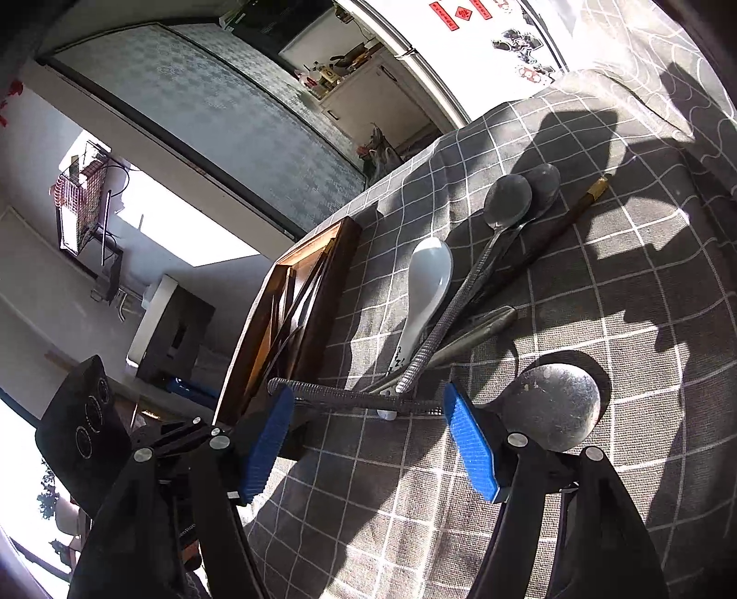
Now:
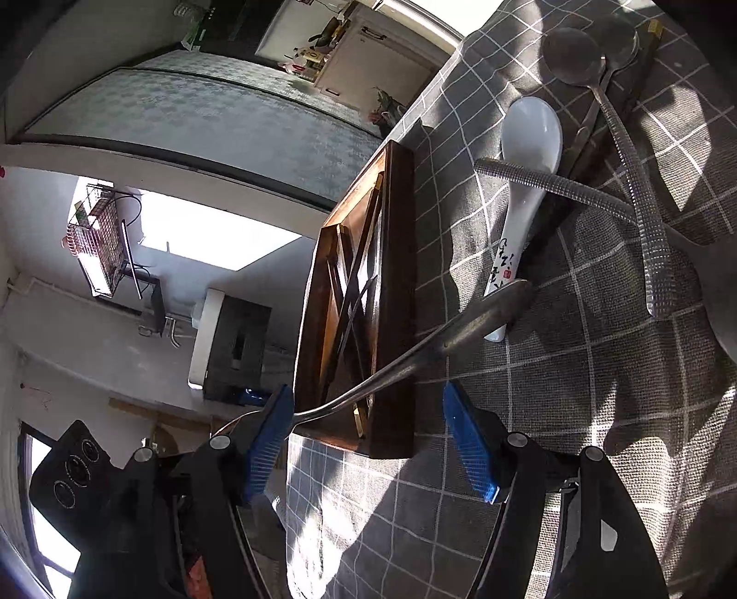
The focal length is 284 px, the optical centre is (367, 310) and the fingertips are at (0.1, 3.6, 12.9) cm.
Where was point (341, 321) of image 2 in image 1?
[271, 351]
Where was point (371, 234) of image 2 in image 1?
[310, 290]
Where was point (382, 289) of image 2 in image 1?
[304, 337]
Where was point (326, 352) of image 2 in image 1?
[255, 371]
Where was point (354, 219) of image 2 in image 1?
[302, 268]
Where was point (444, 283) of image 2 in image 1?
[345, 349]
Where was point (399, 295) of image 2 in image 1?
[314, 346]
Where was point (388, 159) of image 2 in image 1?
[339, 233]
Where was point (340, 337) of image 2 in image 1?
[267, 364]
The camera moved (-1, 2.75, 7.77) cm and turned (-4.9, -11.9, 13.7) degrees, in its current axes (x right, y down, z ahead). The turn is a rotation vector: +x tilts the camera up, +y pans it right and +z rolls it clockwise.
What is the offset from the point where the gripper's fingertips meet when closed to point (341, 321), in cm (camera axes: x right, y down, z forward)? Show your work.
In image 1: (271, 351)
Lens distortion: too large to triangulate
Estimated depth ~ 24.5 cm
Right of the camera = (x - centre x) * depth / focal length = (341 - 367) * 24.5 / 284 = -2.2 cm
Down from the camera = (y - centre y) * depth / focal length = (321 - 310) * 24.5 / 284 = 0.9 cm
Offset = (right, down, depth) - fingertips = (-2.2, 0.9, 24.5) - (0.1, 3.6, 12.9) = (-2.3, -2.7, 11.6) cm
Between the fingers? no
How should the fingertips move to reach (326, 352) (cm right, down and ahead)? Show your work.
In image 1: (255, 371)
Lens distortion: small
With the camera's turn undone = (255, 371) rotated by (4.9, 11.9, -13.7) degrees = (333, 360)
Disparity in y = 360 - 352 = 8 px, too small to triangulate
Estimated depth ~ 29.5 cm
Right of the camera = (x - centre x) * depth / focal length = (326 - 367) * 29.5 / 284 = -4.3 cm
Down from the camera = (y - centre y) * depth / focal length = (352 - 310) * 29.5 / 284 = 4.4 cm
Offset = (right, down, depth) - fingertips = (-4.3, 4.4, 29.5) - (0.1, 3.6, 12.9) = (-4.4, 0.8, 16.6) cm
Between the fingers? no
